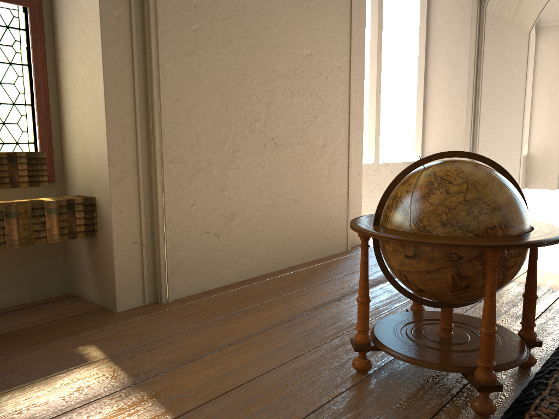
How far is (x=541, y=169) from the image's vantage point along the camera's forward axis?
16.1 meters

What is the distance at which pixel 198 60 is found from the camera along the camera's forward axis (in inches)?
183

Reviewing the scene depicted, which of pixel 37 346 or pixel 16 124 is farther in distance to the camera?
pixel 16 124

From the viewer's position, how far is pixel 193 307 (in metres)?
4.47

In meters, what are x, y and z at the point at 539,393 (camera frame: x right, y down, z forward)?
(1.53, 1.03, 2.86)

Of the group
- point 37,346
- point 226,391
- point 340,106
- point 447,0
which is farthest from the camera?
point 447,0

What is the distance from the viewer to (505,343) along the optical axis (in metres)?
3.04

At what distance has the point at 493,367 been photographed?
274 cm

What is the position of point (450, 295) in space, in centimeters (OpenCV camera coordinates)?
(101, 45, 284)

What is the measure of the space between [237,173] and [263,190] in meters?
0.45

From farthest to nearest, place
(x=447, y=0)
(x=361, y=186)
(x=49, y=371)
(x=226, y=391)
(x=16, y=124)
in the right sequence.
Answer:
1. (x=447, y=0)
2. (x=361, y=186)
3. (x=16, y=124)
4. (x=49, y=371)
5. (x=226, y=391)

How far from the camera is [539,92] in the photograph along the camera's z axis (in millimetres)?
15905

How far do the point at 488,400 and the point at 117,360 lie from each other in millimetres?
2382

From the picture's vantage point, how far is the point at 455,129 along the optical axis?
10.0 m

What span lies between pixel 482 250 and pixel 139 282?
308 cm

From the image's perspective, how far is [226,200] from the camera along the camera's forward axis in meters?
5.09

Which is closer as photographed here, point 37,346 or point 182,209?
point 37,346

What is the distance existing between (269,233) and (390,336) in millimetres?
2683

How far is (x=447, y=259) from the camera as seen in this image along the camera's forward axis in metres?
2.69

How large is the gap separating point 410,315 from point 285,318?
112cm

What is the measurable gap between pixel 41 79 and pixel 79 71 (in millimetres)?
461

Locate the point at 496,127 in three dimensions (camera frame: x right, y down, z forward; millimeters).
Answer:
(4906, -2077, 10944)

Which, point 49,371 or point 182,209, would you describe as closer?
point 49,371
